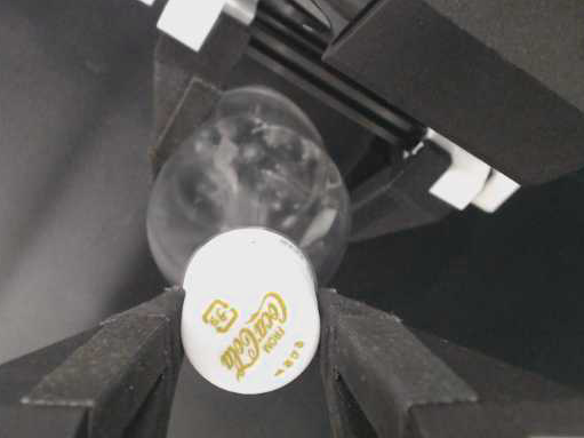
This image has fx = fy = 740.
From the image, the width of the white bottle cap is estimated at 28 mm.
The range from the camera to the white bottle cap is 150 mm.
